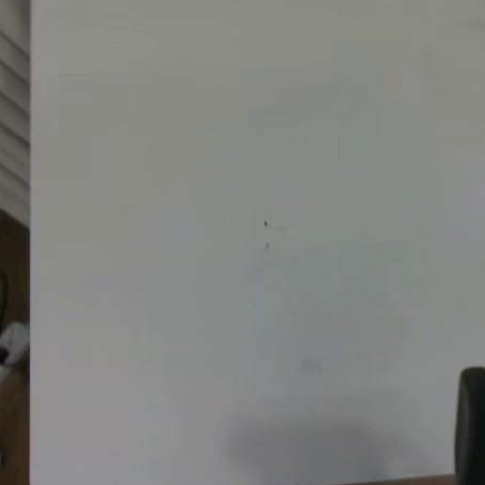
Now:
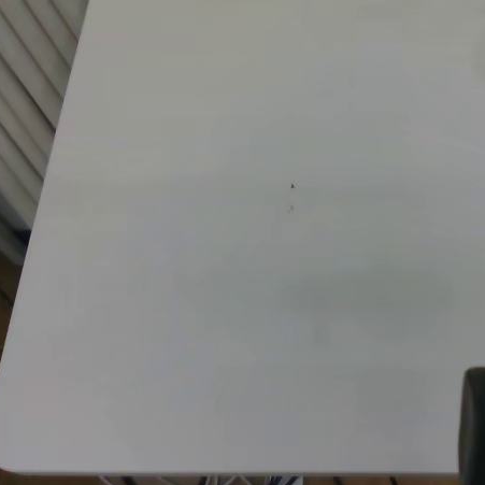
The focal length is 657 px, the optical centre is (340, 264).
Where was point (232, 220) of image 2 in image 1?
[219, 265]
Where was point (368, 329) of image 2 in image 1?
[353, 357]
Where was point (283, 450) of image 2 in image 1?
[295, 471]
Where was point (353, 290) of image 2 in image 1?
[336, 323]
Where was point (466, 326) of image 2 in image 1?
[437, 346]
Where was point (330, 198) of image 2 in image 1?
[305, 234]
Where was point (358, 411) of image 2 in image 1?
[353, 431]
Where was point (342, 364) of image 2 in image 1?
[335, 391]
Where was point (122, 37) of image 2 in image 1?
[76, 74]
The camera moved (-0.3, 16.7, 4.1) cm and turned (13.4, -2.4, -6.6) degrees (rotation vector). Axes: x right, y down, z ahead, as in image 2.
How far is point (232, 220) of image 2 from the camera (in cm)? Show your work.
Same point in image 1: (219, 265)
Lens distortion: small
Without the rotation = (219, 265) rotated by (-13.4, 2.4, 6.6) degrees = (236, 408)
Shift in y = 408 - 220 = 188 px
Pixels from centre = 408 - 264 = 144 px
Depth = (focal length · move down - pixels from centre · move ahead) / shift = (657 · 16.7 - 144 · 4.1) / 188 = (10971.9 - 590.4) / 188 = 10381.5 / 188 = 55.2 cm
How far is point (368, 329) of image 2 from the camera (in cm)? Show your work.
Same point in image 1: (353, 357)
Lens distortion: small
Without the rotation = (353, 357) rotated by (-13.4, 2.4, 6.6) degrees = (362, 525)
Shift in y = 525 - 329 = 196 px
Pixels from centre = 525 - 264 = 261 px
Depth = (focal length · move down - pixels from centre · move ahead) / shift = (657 · 16.7 - 261 · 4.1) / 196 = (10971.9 - 1070.1) / 196 = 9901.8 / 196 = 50.5 cm
